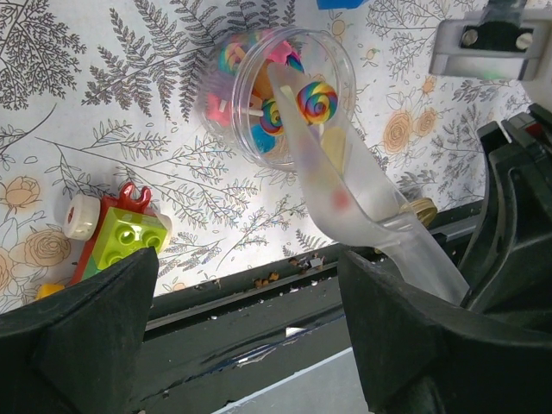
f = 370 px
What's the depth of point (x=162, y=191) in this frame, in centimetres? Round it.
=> 25
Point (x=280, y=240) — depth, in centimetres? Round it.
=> 34
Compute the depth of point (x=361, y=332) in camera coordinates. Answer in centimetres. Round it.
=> 12
